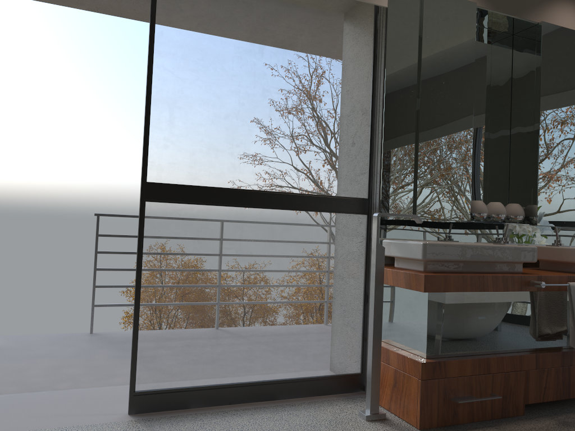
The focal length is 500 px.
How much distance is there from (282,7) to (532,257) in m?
6.49

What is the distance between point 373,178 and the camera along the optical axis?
9.25 ft

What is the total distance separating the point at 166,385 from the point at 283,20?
580 centimetres

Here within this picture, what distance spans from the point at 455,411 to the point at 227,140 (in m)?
3.26

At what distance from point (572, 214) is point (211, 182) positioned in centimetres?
306

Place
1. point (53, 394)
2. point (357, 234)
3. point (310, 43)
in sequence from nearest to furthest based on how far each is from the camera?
1. point (53, 394)
2. point (357, 234)
3. point (310, 43)

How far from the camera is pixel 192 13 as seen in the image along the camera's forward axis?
7922mm

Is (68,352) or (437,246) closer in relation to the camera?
(437,246)

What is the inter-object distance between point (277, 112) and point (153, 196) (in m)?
2.79

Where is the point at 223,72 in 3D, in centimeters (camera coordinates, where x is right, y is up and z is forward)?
(-64, 139, 500)

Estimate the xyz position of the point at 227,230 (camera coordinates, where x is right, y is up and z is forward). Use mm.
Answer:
(-572, -195, 4767)

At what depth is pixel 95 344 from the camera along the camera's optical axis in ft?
11.7

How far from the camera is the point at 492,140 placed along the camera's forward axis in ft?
11.0

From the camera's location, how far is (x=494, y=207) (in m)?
3.14

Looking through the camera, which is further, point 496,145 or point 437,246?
point 496,145

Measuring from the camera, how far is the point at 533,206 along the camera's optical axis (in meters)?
3.22

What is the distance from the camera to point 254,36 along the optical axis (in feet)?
26.3

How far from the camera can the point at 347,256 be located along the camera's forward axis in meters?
6.58

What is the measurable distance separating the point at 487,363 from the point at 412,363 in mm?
397

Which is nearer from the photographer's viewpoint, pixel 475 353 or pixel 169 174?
pixel 475 353

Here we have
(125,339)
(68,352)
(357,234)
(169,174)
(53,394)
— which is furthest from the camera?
(357,234)

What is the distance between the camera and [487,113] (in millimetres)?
3348

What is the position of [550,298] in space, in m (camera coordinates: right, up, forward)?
(1.40, -0.47, 2.66)
